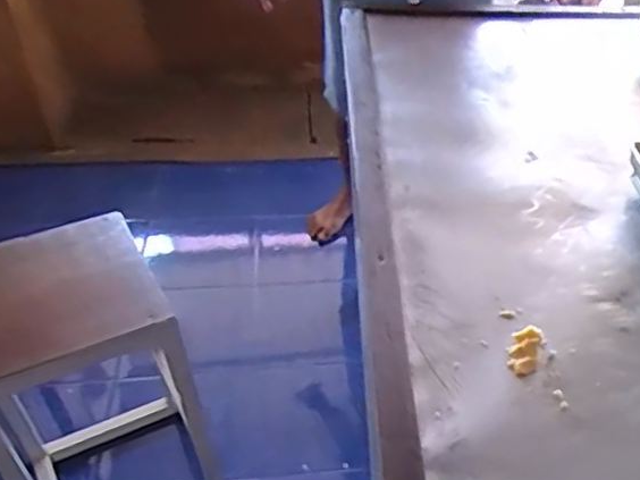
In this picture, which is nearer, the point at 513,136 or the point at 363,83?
the point at 513,136

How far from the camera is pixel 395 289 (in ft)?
2.667

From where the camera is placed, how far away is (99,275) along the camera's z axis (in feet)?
3.876

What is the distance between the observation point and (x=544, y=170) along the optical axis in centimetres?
98.6

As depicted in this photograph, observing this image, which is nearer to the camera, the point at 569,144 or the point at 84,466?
the point at 569,144

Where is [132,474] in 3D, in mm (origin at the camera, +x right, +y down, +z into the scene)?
(-401, 514, 1576)

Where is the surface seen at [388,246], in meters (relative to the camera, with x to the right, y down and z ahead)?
(0.085, 0.009, 0.860)

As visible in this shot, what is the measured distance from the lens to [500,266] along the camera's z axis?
2.694 feet

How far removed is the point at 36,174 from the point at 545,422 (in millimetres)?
2287

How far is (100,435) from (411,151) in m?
0.984

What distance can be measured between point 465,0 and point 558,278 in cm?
106.6

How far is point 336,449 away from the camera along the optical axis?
156.1cm

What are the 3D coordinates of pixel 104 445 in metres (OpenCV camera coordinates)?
(-0.459, 0.451, 1.597)

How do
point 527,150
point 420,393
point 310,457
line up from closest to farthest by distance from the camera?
point 420,393 < point 527,150 < point 310,457

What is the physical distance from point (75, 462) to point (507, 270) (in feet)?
3.809

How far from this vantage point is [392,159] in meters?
1.021

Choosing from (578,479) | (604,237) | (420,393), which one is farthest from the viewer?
(604,237)

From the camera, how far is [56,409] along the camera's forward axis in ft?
5.899

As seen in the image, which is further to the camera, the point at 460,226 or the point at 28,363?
the point at 28,363

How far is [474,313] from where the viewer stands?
2.511 ft

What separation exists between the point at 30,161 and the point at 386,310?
6.917 feet

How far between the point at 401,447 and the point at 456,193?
44.0 centimetres

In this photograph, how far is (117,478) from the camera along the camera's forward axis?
1586 mm
